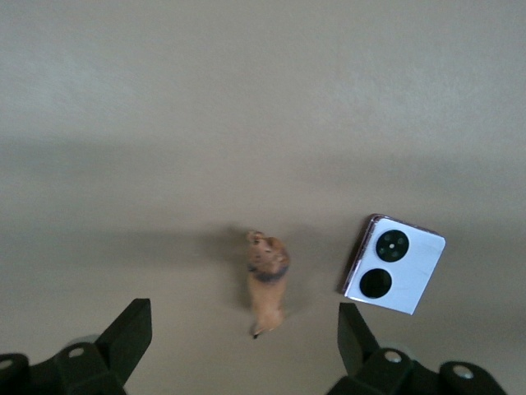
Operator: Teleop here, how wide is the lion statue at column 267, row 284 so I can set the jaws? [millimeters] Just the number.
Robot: 30
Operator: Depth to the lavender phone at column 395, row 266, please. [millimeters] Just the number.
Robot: 296
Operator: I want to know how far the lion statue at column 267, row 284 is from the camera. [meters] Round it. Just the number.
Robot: 0.24
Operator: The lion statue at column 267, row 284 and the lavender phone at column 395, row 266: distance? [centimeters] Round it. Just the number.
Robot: 13
